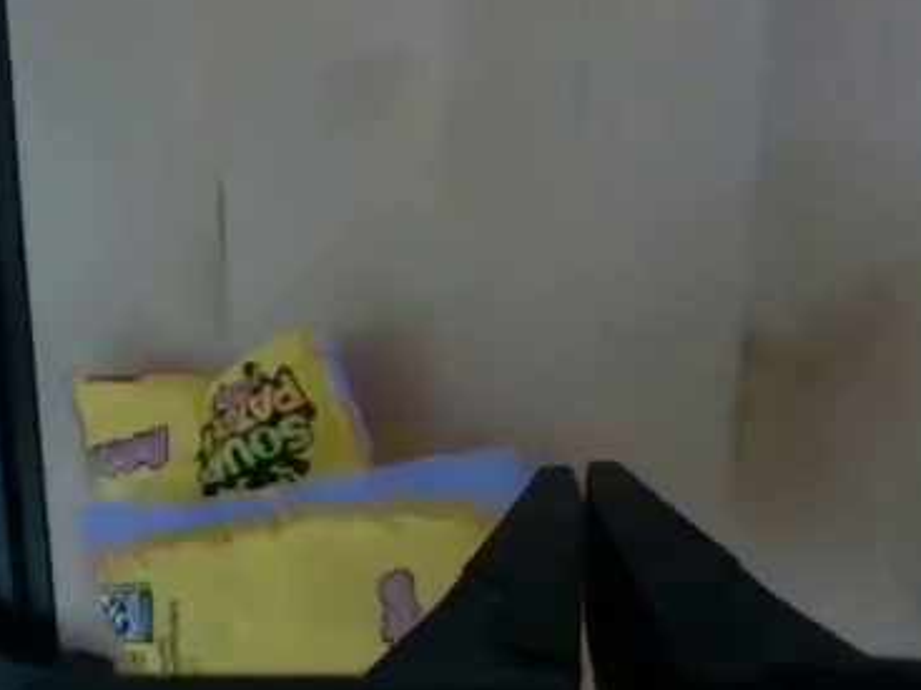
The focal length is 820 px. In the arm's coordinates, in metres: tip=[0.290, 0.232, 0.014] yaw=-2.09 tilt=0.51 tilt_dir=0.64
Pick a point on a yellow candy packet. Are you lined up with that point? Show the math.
Yellow candy packet: at (191, 437)
Going straight down, the gripper lands at: (601, 464)
Error right in the picture: about -0.063 m
Error up in the picture: about 0.001 m
Picture right, in the arm's axes = (cos(yaw), sin(yaw)) = (cos(-2.09), sin(-2.09)) = (-0.496, -0.868)
Picture up, in the arm's axes = (-sin(yaw), cos(yaw)) = (0.868, -0.496)
Move = error right * picture right + error up * picture up = -0.063 * (-0.496, -0.868) + 0.001 * (0.868, -0.496) = (0.032, 0.054) m
Goal = tip + move = (0.290, 0.232) + (0.032, 0.054) = (0.322, 0.286) m
Distance to move = sqrt(0.032^2 + 0.054^2) = 0.063 m
Lined up (within 0.02 m)? 0.063 >= 0.02, so no
